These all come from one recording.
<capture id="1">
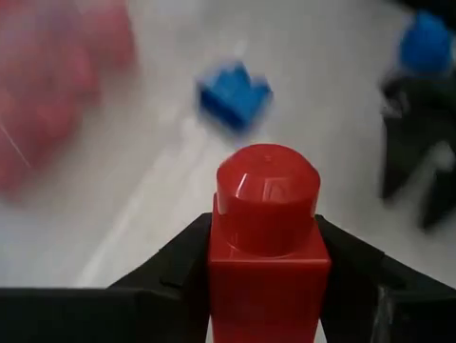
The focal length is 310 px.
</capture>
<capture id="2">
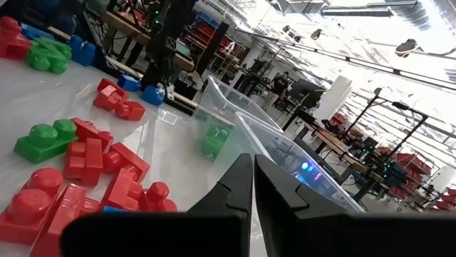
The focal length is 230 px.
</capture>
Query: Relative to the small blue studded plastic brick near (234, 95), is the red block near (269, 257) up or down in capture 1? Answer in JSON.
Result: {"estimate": "down"}
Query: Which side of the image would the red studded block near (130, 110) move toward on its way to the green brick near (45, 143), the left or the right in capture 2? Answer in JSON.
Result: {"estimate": "left"}
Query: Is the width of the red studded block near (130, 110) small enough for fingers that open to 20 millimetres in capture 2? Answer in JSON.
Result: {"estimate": false}
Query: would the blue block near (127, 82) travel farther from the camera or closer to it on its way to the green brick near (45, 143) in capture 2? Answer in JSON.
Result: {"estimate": "closer"}
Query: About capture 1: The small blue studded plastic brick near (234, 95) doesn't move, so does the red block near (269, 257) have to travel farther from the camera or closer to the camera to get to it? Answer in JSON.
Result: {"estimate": "farther"}
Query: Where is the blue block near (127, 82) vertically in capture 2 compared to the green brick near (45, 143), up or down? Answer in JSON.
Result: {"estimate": "up"}
